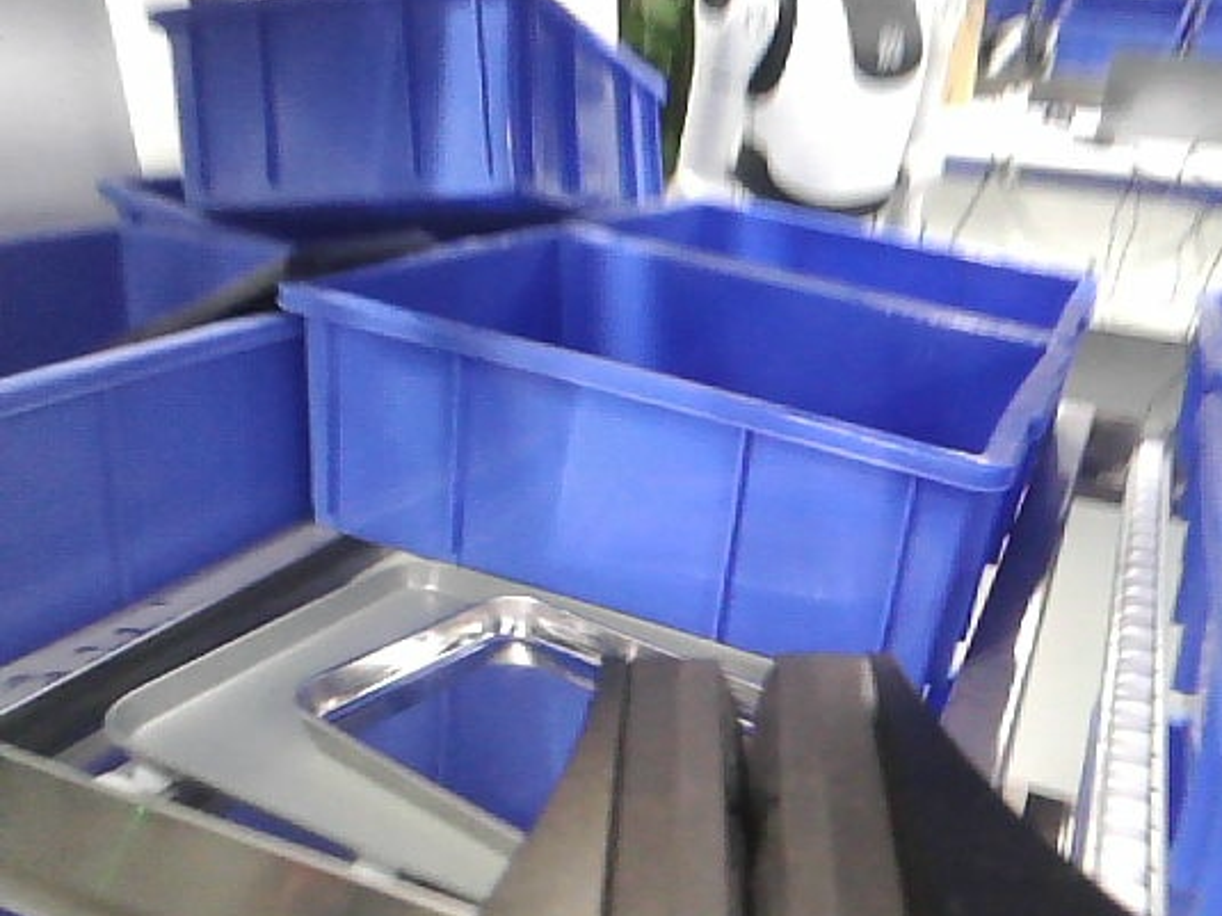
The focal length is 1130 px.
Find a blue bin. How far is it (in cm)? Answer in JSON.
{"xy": [439, 99], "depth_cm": 97.1}
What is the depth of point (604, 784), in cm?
9.8
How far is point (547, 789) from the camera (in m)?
0.572
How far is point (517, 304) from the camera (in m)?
0.992
